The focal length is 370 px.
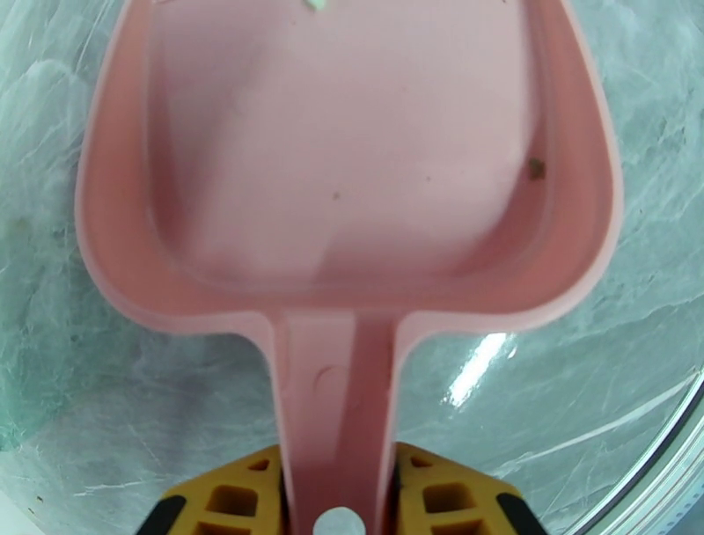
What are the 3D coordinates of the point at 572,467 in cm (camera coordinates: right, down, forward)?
(10.9, 9.1, 13.0)

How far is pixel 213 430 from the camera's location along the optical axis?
14.1 cm

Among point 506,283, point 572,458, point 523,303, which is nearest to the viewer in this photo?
point 523,303

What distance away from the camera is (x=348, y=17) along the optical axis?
0.306 ft

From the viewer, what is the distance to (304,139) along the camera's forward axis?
100 millimetres

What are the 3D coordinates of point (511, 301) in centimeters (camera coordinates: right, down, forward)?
(3.7, 0.6, 7.6)

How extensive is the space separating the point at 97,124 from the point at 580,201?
5.15 inches

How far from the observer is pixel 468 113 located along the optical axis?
95mm

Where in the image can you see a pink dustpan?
(343, 158)

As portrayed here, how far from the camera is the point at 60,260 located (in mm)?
130

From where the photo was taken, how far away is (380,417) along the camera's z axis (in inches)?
2.71

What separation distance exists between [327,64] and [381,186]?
4.1 centimetres

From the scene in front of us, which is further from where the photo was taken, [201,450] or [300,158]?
[201,450]

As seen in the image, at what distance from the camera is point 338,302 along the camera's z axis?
0.324 feet

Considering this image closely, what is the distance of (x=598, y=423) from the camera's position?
0.123 m

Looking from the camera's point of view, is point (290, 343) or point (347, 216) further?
point (347, 216)

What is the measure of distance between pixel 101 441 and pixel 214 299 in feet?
0.487
